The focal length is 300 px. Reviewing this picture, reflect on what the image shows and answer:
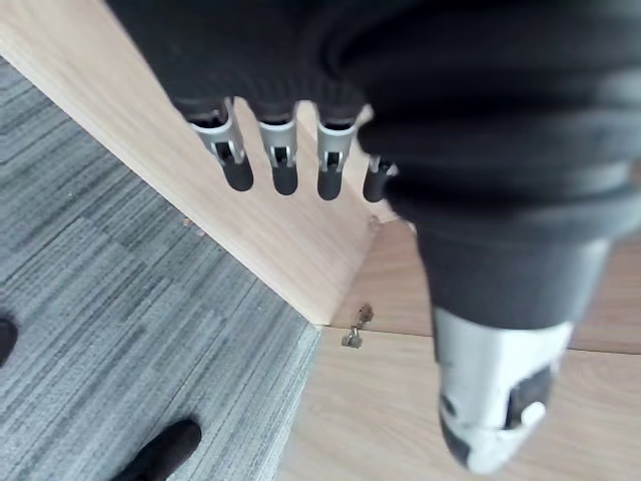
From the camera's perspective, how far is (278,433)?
26.33 inches

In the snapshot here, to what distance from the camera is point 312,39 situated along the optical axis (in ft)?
0.174

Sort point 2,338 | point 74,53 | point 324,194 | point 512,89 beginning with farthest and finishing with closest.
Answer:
point 74,53, point 2,338, point 324,194, point 512,89

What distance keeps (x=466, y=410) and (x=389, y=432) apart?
51.0 cm

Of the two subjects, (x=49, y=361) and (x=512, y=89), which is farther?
(x=49, y=361)

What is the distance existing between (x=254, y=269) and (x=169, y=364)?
0.235 metres

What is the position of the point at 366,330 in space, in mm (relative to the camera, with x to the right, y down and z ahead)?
(82, 175, 637)

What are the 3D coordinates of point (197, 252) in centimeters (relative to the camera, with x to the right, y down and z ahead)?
(-25.8, 0.9, 60.3)

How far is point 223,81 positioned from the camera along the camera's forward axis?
6.9 cm

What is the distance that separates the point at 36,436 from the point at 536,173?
2.122 ft

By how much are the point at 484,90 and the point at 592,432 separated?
0.461 metres

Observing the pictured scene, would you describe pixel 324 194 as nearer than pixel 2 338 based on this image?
Yes

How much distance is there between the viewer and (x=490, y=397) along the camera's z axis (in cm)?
5.9

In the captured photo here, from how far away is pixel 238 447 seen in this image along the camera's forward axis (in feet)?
1.992

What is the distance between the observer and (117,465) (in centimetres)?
48.0

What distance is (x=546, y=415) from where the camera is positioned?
37.1 cm

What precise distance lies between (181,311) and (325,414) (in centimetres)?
34.2

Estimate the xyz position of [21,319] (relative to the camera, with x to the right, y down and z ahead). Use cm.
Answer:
(-43.8, 10.4, 43.0)

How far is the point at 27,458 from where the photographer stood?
411 mm

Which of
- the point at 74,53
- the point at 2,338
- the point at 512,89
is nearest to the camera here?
the point at 512,89

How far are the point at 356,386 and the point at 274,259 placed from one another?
300 mm

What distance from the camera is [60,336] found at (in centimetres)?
45.5

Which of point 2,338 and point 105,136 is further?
point 105,136
